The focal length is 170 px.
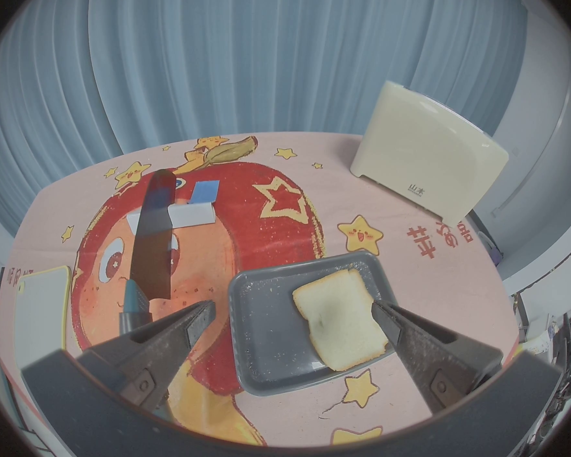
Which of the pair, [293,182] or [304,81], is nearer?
[293,182]

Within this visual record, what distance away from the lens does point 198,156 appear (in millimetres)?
286

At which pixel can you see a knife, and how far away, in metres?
[153, 233], 0.134 metres

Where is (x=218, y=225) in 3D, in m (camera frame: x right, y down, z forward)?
(-0.082, -0.003, 0.200)

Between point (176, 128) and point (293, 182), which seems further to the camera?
point (176, 128)

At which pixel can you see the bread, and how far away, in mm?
(340, 317), 134 mm

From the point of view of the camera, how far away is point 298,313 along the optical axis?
145mm

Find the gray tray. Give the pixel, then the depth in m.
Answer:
(262, 356), 0.121 m

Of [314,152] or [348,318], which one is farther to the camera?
[314,152]

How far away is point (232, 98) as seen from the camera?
2.078 ft

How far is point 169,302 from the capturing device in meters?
0.143

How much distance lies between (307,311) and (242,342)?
0.062 metres

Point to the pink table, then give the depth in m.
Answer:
[365, 188], 0.263 m

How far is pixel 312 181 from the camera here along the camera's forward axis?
0.260 meters

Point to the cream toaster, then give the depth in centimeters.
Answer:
(430, 162), 18.5 centimeters

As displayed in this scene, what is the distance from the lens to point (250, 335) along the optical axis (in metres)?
0.131

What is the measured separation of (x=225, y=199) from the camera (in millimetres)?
225

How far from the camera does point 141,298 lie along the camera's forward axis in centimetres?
9.1

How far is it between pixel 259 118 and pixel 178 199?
0.733m

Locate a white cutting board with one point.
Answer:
[38,311]

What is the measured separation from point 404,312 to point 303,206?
17.9 centimetres

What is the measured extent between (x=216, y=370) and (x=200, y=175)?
26.3 cm

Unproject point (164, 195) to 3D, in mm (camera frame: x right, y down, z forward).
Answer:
(-139, -37, 167)
